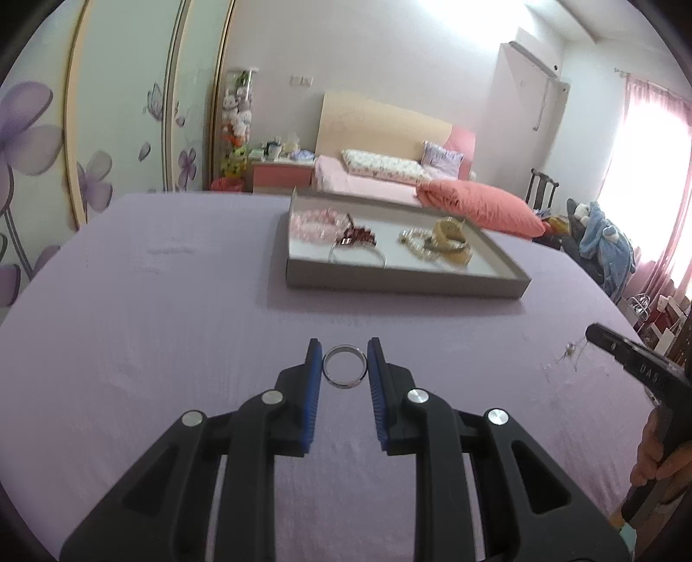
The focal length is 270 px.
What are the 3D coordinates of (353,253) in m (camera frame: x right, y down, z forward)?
(0.010, -0.036, 0.331)

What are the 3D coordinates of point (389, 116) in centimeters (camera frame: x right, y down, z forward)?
(36.9, -138.1, 188.7)

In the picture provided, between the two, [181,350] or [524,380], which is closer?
[181,350]

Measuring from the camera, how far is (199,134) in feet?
4.861

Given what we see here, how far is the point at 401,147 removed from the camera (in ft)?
6.734

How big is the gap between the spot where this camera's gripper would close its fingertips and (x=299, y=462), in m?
0.078

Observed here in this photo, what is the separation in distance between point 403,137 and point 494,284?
7.018ft

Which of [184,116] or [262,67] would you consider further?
[262,67]

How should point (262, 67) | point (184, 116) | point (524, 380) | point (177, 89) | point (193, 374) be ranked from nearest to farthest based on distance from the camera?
point (193, 374) < point (524, 380) < point (177, 89) < point (184, 116) < point (262, 67)

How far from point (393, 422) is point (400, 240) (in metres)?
0.343

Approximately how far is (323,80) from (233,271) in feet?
7.007

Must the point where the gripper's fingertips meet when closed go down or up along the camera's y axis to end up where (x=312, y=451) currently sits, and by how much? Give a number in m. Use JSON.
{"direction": "down", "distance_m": 0.069}

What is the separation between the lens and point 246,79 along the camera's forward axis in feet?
4.692

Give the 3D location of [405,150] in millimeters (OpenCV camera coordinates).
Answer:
(524, -1147, 2071)

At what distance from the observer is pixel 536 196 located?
211.2cm

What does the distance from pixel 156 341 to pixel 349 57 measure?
7.658 ft

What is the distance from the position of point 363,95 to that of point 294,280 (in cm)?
219.1

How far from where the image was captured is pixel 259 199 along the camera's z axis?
422 mm

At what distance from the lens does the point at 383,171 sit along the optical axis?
5.753 feet

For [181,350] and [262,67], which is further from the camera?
[262,67]

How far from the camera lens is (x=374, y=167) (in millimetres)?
1734

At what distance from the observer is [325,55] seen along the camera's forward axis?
60.59 inches

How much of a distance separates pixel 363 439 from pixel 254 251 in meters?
0.231

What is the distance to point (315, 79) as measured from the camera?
165.8 cm

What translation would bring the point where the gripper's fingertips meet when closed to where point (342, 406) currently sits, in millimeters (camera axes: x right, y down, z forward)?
(-2, 51, 38)

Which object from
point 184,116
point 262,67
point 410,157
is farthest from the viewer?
point 410,157

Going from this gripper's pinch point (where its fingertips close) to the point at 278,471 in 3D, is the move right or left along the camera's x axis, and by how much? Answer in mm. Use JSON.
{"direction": "left", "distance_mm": 39}
